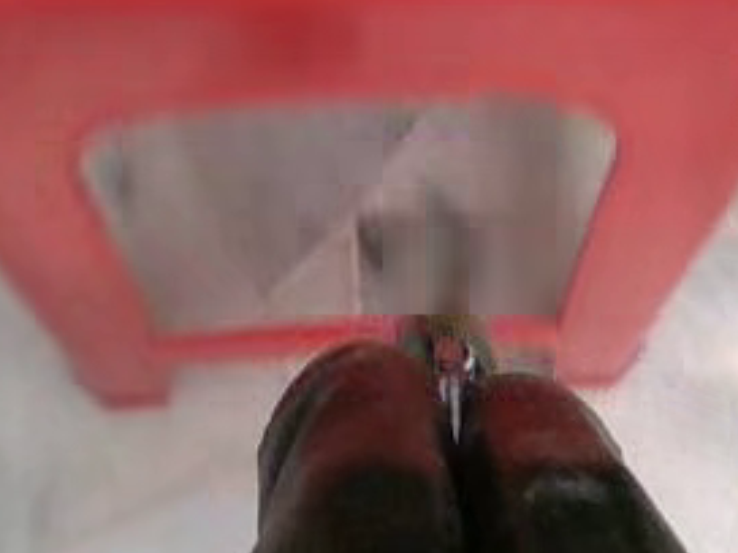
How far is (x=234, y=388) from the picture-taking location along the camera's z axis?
2.143ft

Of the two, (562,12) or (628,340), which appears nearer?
(562,12)

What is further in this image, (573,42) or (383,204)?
(383,204)

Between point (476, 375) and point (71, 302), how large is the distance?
35.2cm

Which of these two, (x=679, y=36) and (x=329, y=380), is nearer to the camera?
(x=329, y=380)

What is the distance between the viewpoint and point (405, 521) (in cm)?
6.4

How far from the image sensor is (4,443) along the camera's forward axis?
0.647m

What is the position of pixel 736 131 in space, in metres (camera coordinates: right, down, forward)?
(0.100, -0.039, 0.299)

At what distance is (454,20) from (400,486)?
18.3cm

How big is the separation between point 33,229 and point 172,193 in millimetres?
327

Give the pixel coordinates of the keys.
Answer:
(451, 351)

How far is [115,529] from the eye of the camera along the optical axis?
0.636 m

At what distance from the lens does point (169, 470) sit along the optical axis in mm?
643

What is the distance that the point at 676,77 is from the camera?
0.865 feet

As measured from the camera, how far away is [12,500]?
0.640 meters

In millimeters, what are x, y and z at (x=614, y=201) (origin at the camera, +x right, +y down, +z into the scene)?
(80, -24, 360)

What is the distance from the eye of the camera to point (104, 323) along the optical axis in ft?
1.513

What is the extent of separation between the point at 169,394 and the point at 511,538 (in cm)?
60.1
